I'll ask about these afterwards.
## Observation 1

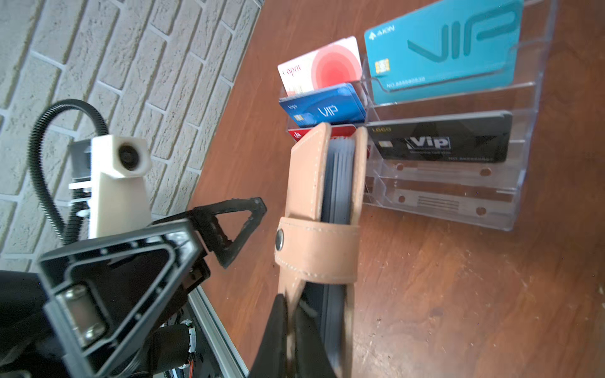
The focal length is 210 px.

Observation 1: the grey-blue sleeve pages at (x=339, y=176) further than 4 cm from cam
yes
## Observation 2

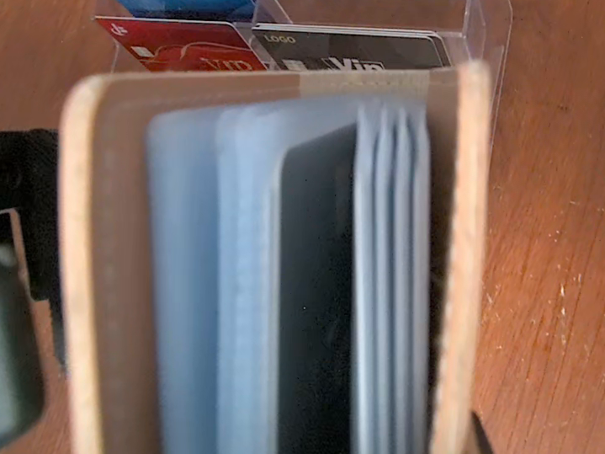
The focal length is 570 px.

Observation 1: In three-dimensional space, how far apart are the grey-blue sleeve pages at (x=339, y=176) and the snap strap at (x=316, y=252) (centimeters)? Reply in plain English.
About 3.0 cm, straight-line.
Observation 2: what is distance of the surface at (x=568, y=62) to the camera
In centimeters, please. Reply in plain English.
Somewhere near 25.4 cm.
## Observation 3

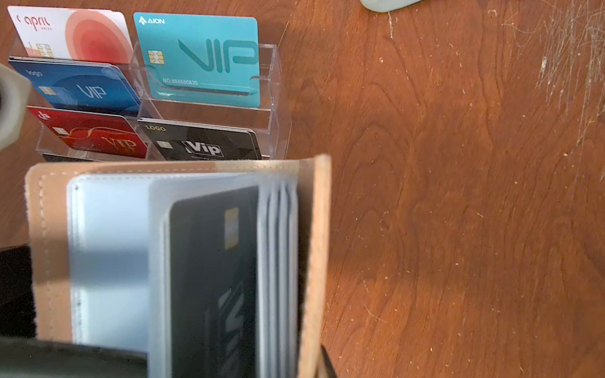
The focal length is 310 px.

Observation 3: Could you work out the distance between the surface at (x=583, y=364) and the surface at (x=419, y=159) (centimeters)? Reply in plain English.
Around 17.7 cm.
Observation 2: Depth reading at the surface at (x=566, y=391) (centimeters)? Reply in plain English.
Around 24.1 cm.
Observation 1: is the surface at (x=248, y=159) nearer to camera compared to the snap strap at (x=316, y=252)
no
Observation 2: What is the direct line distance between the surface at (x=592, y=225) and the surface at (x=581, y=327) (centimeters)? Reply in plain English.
That's roughly 4.2 cm.
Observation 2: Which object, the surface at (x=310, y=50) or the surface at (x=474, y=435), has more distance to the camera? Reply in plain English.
The surface at (x=310, y=50), it's more distant.
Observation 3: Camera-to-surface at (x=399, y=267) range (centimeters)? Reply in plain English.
25.4 cm, roughly.
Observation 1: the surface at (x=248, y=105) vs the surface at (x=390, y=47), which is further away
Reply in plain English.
The farther one is the surface at (x=248, y=105).
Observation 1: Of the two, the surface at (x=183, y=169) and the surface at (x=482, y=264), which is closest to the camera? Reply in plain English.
The surface at (x=482, y=264).
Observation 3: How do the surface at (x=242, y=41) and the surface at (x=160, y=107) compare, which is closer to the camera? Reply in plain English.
I'd say the surface at (x=242, y=41).
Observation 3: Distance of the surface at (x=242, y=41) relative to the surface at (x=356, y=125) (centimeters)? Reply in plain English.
Close to 13.1 cm.
